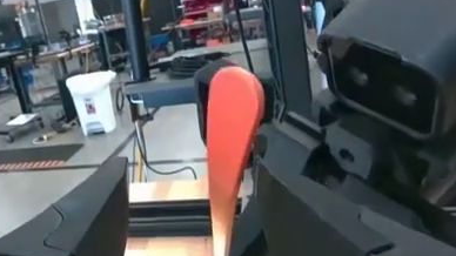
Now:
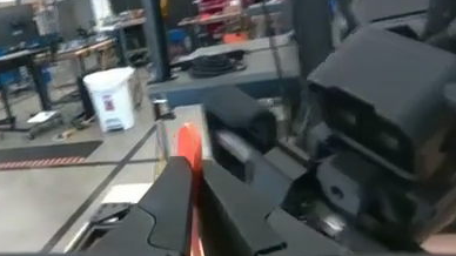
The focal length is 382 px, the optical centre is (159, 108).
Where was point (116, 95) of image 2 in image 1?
[98, 98]
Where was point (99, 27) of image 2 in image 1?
[82, 30]
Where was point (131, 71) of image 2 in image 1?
[113, 74]
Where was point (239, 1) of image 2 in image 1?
[221, 7]
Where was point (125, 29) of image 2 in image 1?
[108, 33]
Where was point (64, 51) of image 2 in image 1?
[45, 53]
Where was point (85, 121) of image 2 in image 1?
[66, 124]
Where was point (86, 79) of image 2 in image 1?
[67, 82]
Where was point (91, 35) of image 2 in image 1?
[73, 38]
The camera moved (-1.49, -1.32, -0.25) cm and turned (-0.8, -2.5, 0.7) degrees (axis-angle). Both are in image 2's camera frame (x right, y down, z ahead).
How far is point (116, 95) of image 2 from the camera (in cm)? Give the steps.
In image 1: (98, 98)
Lens distortion: small
With the camera's turn undone = (98, 98) rotated by (0.8, 2.5, -0.7) degrees = (115, 93)
Disparity in y = 93 - 95 = -2 px, too small to triangulate
Depth ~ 385.0 cm
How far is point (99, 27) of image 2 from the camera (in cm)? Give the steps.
In image 1: (82, 30)
Lens distortion: small
With the camera's turn undone = (82, 30) rotated by (0.8, 2.5, -0.7) degrees = (98, 26)
Disparity in x = 98 - 99 = -1 px, too small to triangulate
Depth ~ 541.6 cm
